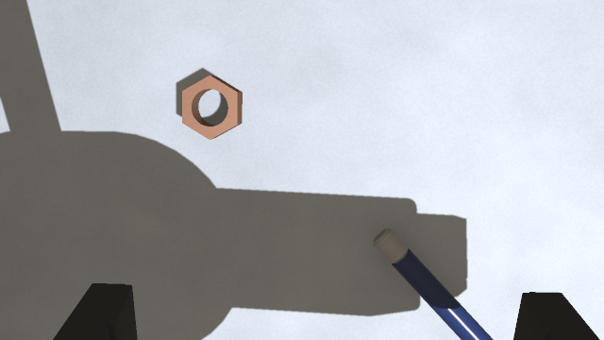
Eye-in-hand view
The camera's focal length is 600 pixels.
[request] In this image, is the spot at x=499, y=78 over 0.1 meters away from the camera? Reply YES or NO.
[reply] YES.
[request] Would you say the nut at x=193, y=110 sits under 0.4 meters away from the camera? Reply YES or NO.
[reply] YES.
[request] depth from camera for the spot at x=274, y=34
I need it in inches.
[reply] Roughly 8.4 inches.
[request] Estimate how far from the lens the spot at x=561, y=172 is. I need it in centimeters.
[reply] Roughly 21.1 centimeters.
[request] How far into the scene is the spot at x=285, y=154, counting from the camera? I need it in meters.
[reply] Roughly 0.218 meters.
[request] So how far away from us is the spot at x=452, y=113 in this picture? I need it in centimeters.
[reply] Roughly 21.2 centimeters.
